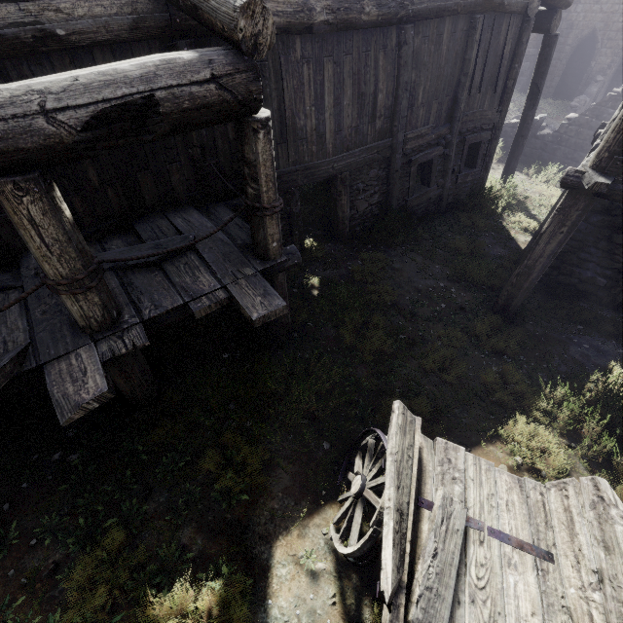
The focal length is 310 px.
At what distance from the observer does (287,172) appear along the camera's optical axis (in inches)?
251

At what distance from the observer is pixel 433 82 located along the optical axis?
7.50m

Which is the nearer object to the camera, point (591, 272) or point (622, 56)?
point (591, 272)

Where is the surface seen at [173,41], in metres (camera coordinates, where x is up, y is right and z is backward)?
(3.72, -1.90, -4.29)

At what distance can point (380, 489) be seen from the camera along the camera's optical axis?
320 cm

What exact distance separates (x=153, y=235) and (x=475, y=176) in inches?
419

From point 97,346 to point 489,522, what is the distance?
14.3 feet

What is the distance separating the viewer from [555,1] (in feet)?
28.0

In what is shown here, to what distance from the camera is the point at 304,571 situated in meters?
3.05

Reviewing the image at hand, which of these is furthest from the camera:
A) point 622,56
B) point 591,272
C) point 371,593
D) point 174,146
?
point 622,56

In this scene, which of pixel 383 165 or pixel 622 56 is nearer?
pixel 383 165

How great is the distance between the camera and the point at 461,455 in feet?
10.9

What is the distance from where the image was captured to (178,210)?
5344 mm

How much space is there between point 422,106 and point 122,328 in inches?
327

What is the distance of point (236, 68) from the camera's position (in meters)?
2.97

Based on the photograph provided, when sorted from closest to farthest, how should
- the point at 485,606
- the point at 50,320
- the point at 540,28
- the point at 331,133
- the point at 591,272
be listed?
the point at 485,606
the point at 50,320
the point at 331,133
the point at 591,272
the point at 540,28

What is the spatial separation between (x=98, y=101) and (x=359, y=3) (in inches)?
213

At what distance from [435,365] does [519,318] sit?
9.60 feet

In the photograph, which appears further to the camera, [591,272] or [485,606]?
[591,272]

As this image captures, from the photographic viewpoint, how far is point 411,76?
7.00 metres

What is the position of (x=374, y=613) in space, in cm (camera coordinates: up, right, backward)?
(-262, 54, -270)

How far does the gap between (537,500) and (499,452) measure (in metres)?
1.26

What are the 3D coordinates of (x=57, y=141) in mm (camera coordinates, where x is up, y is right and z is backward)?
(1353, -2019, -2480)
